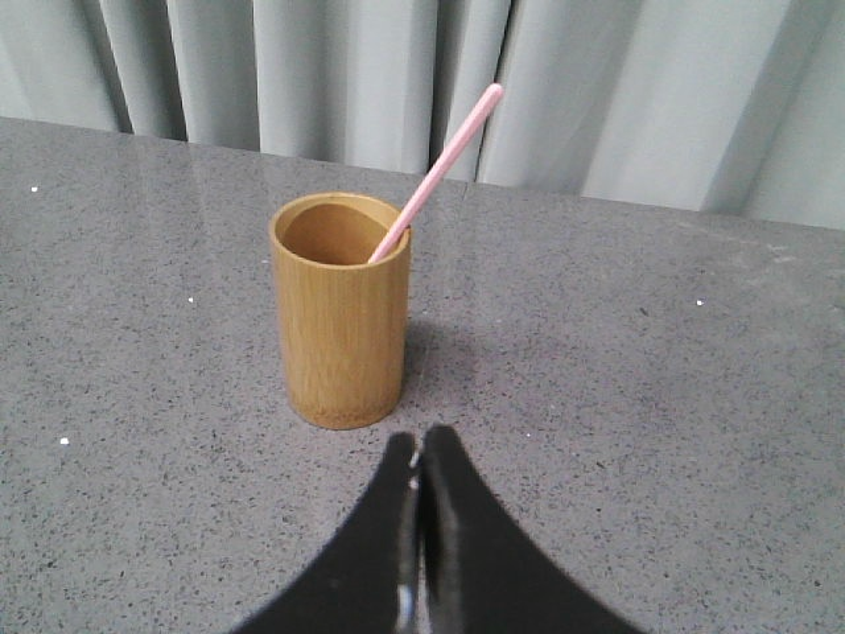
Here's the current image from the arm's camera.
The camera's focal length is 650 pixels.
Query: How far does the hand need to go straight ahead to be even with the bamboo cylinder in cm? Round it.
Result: 23
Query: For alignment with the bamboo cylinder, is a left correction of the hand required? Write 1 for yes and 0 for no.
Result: 1
